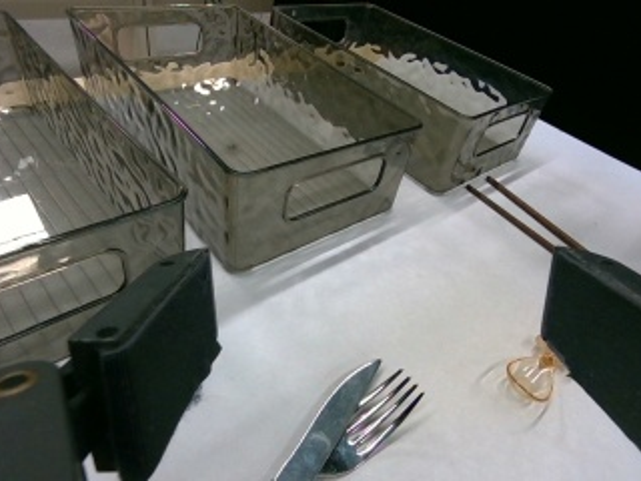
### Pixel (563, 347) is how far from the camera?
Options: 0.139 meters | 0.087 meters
0.087 meters

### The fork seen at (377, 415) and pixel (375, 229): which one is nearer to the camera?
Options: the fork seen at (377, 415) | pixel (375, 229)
the fork seen at (377, 415)

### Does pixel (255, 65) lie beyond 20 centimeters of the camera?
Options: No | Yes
Yes

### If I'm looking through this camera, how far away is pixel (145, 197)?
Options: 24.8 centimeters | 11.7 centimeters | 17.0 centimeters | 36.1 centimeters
24.8 centimeters

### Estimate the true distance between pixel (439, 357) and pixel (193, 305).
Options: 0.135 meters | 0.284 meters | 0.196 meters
0.196 meters

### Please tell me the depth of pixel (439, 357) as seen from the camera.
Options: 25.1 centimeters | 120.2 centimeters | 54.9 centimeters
25.1 centimeters

